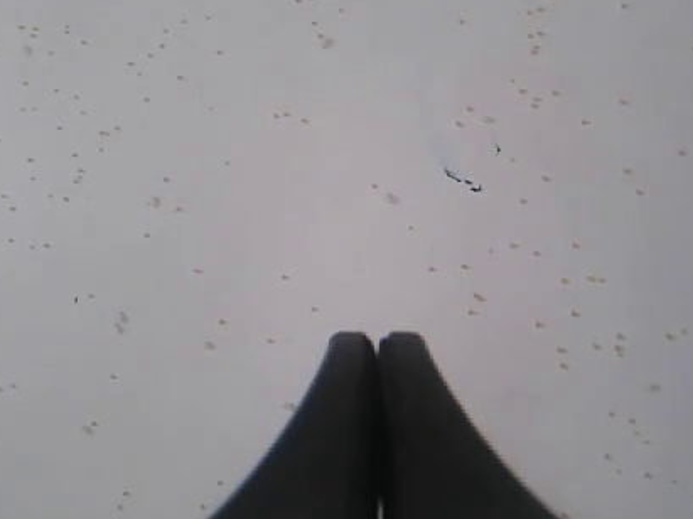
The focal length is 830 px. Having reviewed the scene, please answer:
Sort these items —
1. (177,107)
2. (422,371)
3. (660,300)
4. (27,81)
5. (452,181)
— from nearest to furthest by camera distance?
(422,371), (660,300), (452,181), (177,107), (27,81)

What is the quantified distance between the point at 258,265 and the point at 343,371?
219 millimetres

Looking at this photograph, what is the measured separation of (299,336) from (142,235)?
7.8 centimetres

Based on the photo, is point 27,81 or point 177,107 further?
point 27,81

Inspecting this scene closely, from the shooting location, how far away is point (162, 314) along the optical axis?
33.3 cm

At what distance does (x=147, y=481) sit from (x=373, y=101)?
17.1 centimetres

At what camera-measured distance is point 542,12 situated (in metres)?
0.284

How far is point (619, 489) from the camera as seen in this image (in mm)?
278

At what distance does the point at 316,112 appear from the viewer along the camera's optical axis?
0.312 meters

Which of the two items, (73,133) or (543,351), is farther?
(73,133)

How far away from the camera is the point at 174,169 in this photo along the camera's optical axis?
0.332m

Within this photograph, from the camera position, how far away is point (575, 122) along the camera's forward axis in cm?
28.0

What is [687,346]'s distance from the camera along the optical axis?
0.270m

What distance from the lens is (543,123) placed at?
284 millimetres

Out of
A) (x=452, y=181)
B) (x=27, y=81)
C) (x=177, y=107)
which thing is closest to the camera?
(x=452, y=181)

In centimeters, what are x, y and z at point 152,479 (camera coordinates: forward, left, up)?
(33.5, 7.5, -8.4)

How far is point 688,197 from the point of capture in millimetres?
269

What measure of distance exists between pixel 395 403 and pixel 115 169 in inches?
10.61

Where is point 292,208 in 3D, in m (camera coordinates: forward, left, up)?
(0.315, 0.021, 0.020)

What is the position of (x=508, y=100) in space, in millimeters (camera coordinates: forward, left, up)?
(288, -57, 56)

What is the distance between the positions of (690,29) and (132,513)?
0.890ft

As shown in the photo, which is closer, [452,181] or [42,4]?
[452,181]

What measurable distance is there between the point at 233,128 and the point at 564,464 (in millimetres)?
171
